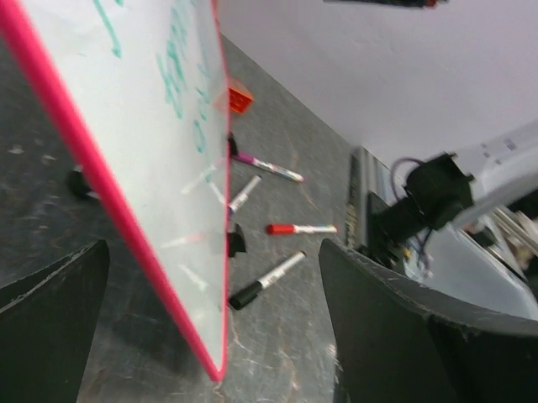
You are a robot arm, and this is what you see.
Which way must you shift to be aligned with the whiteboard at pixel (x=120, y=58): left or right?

Left.

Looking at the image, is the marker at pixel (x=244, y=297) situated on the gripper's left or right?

Right.

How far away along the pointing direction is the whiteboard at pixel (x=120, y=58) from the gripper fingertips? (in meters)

About 0.046 meters.

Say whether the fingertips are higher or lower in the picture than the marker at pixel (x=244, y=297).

Higher.

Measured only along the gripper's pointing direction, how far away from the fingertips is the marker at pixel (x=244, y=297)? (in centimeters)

About 6.2 centimeters.

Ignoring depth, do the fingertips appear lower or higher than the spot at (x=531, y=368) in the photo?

Higher.

